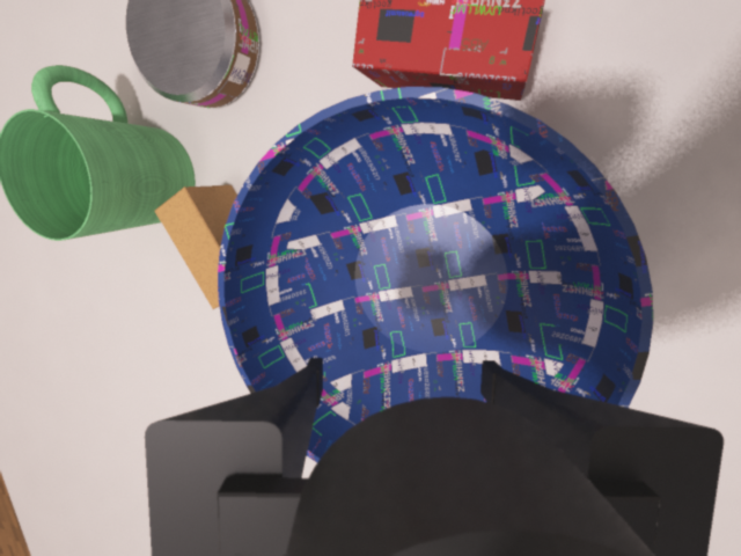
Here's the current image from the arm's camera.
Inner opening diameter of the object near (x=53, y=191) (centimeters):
7.6
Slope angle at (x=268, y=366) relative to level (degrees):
79
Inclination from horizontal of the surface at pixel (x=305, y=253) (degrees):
48
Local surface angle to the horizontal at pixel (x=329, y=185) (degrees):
50
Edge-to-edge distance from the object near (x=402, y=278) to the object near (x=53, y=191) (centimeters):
8.8
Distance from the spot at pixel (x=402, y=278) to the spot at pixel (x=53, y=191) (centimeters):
25.7
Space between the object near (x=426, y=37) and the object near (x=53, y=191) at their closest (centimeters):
16.0
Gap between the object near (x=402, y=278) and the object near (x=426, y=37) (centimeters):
1.4
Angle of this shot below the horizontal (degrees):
67
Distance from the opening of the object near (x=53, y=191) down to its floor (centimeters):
8.6
